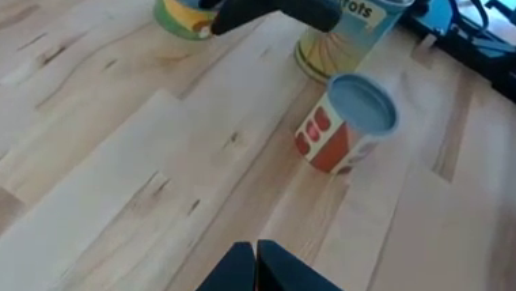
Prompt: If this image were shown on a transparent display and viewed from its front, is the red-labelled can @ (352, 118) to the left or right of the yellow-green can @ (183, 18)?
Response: right

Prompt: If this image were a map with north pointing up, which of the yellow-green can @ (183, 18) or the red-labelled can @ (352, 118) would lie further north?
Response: the yellow-green can

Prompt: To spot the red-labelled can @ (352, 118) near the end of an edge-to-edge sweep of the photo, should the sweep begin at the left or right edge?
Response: left

